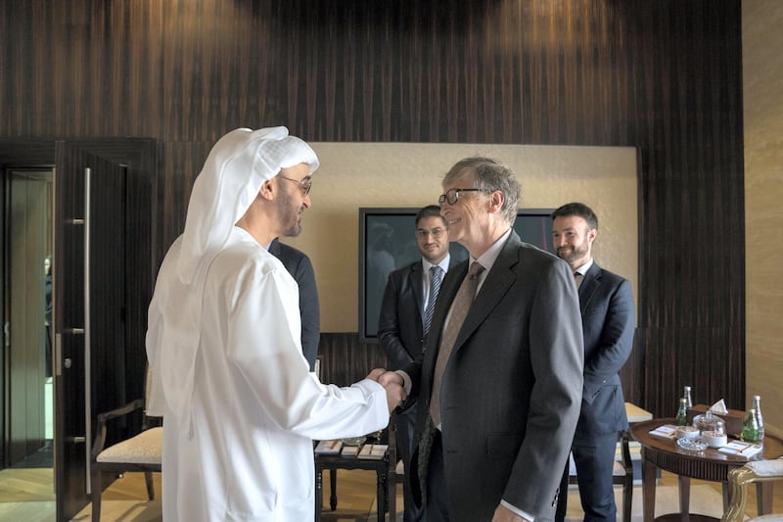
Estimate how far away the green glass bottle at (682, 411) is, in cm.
363.7
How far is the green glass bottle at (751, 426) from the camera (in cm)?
335.8
